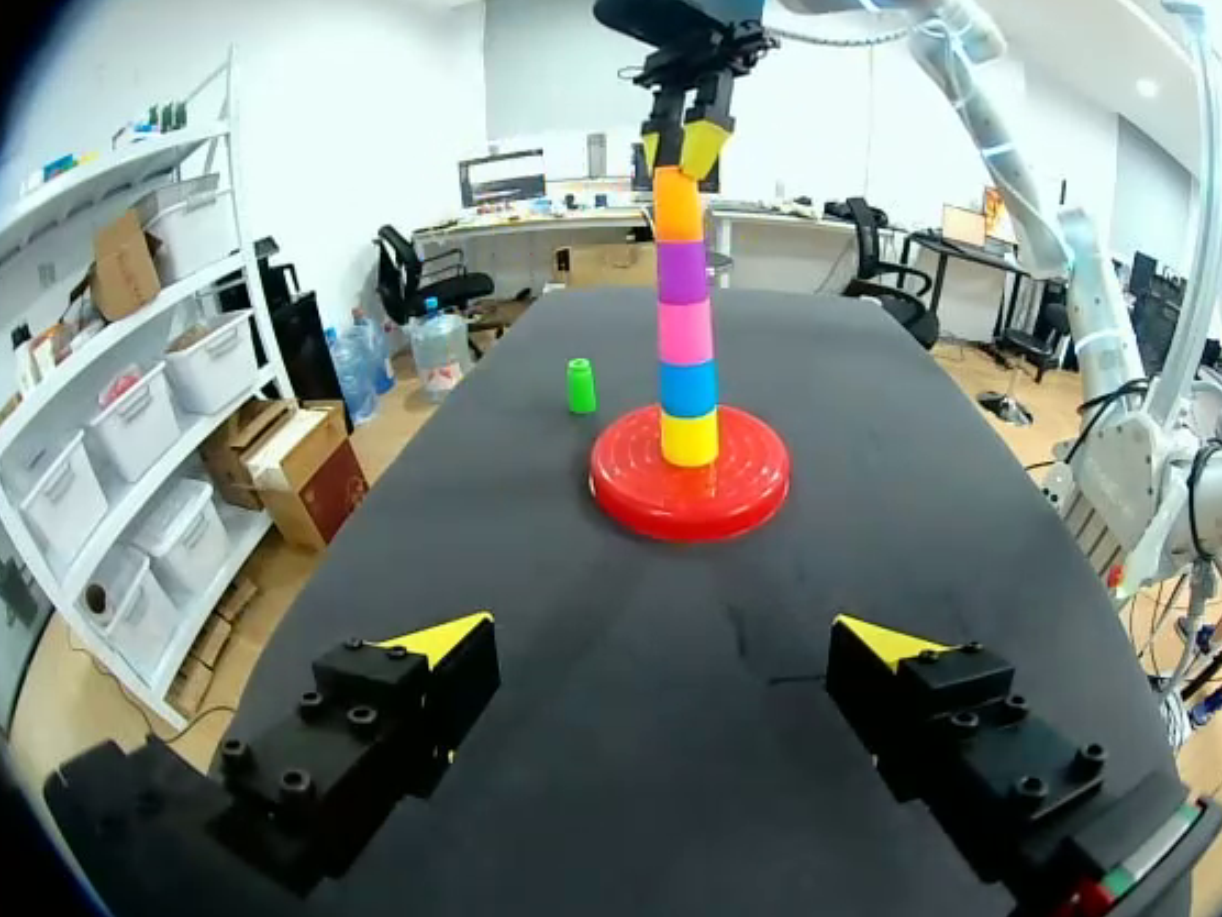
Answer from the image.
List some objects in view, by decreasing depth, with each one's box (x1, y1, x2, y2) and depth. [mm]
1. black office chair: [976, 303, 1070, 427]; 1979 mm
2. black office chair: [374, 227, 495, 325]; 1971 mm
3. plastic water bottle: [411, 297, 470, 402]; 1901 mm
4. plastic water bottle: [325, 328, 376, 424]; 1824 mm
5. cardboard box: [554, 242, 657, 288]; 1622 mm
6. black office chair: [844, 198, 938, 350]; 1487 mm
7. cardboard box: [244, 402, 369, 550]; 1096 mm
8. red round plate: [591, 405, 791, 543]; 356 mm

